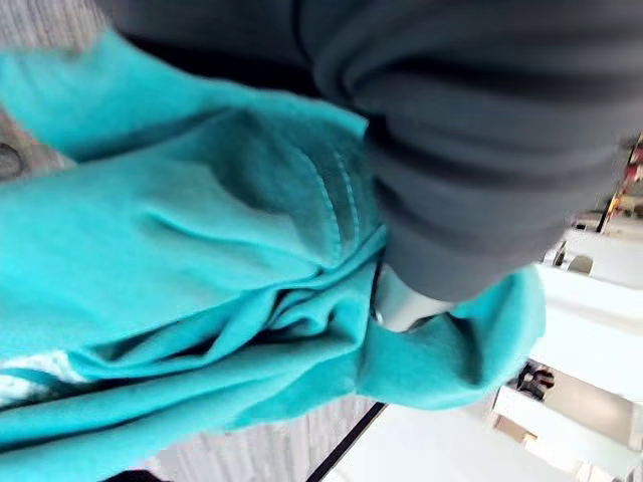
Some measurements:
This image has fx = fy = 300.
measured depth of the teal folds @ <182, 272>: 8 cm
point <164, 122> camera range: 8 cm
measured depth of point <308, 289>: 9 cm
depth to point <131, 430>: 8 cm
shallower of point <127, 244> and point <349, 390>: point <127, 244>
